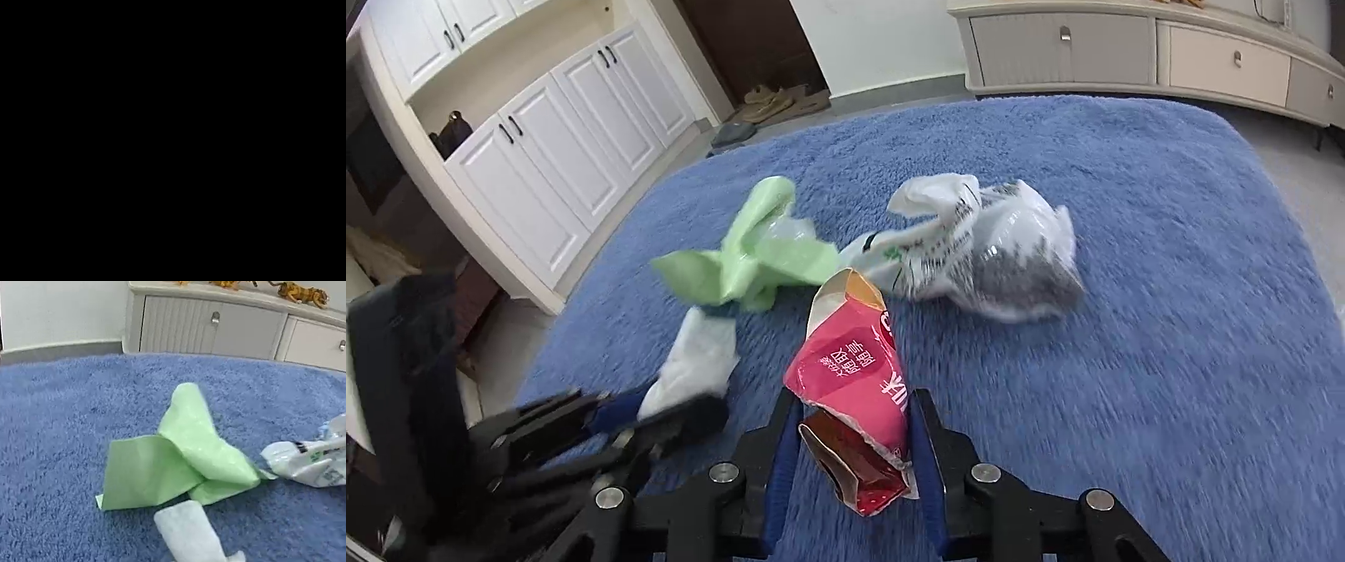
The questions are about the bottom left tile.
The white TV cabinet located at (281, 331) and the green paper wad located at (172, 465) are 1.294 meters apart.
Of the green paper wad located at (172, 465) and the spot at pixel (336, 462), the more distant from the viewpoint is the spot at pixel (336, 462).
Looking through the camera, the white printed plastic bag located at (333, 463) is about 0.170 meters away.
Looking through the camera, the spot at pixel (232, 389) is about 0.276 meters away.
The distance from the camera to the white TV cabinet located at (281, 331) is 1.285 meters.
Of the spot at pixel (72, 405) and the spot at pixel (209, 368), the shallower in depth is the spot at pixel (72, 405).
